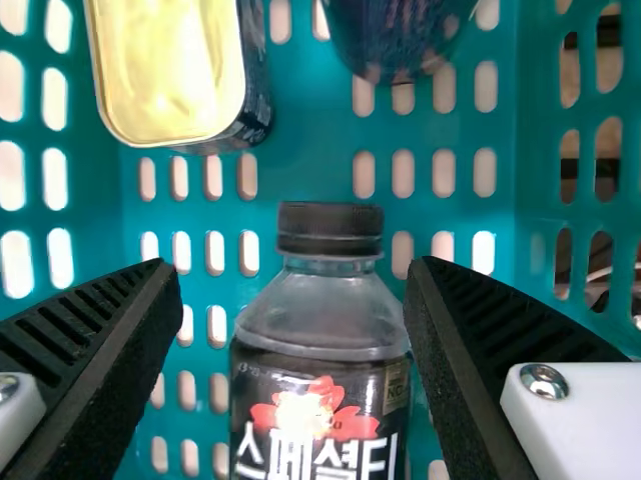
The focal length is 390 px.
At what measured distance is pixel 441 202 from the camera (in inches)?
6.95

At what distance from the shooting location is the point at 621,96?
0.365 ft

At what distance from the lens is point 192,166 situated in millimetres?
192

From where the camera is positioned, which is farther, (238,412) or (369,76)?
(369,76)

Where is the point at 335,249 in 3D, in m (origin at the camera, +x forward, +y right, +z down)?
(0.132, 0.005, 0.005)

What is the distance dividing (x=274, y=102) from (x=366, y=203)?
0.209ft

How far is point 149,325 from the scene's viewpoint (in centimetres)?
9.5

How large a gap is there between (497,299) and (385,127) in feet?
0.347

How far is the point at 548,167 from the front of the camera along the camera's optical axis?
148 mm

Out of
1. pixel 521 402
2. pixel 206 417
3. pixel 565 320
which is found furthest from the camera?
pixel 206 417

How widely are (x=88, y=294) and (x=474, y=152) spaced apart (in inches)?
6.14

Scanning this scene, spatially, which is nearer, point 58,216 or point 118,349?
point 118,349

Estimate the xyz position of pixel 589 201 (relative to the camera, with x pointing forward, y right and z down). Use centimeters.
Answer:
(12.4, 8.6, -1.0)

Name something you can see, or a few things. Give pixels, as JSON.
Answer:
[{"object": "clear plastic black-capped coffee bottle", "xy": [318, 325]}]

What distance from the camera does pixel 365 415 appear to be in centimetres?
12.1

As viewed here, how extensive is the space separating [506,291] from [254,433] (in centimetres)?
8.7

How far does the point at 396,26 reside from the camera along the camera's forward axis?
0.375 ft

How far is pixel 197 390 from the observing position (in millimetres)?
203
